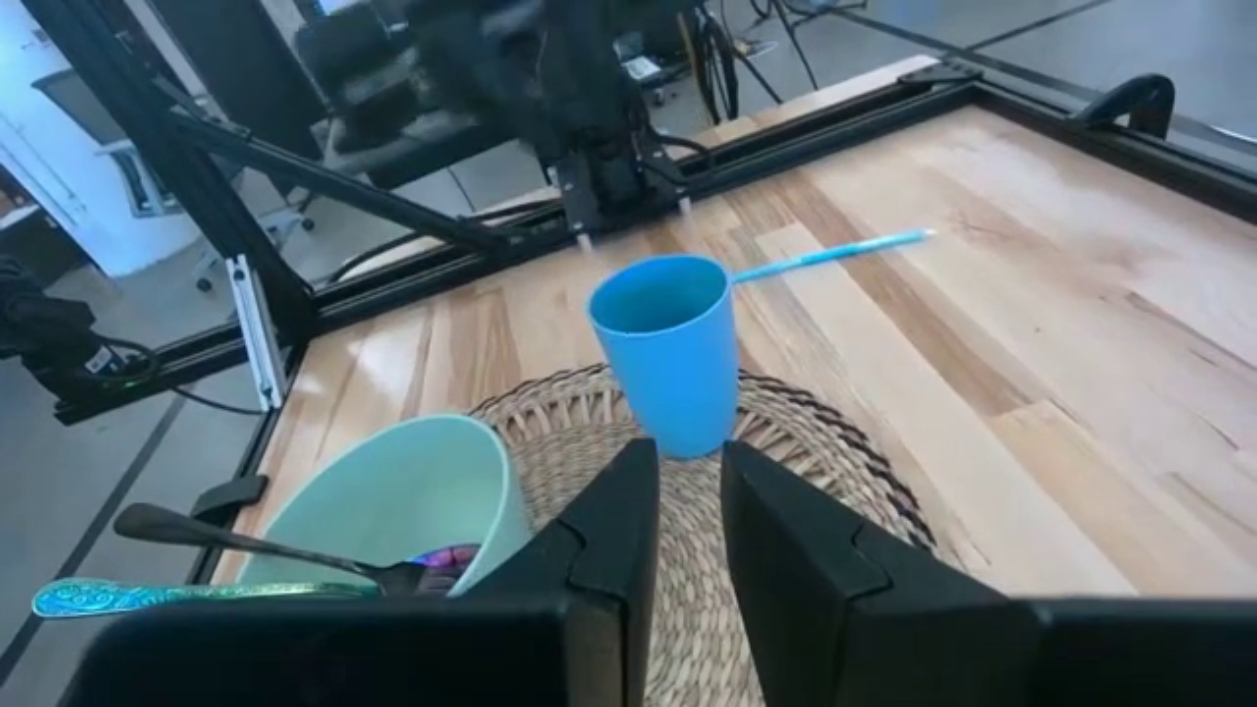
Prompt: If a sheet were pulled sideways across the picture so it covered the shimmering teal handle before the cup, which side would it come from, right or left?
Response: left

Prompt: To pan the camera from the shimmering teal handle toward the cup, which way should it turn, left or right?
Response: right

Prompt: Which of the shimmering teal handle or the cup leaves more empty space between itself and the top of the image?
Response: the shimmering teal handle

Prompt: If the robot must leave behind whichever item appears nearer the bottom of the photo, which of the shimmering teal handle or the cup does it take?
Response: the cup

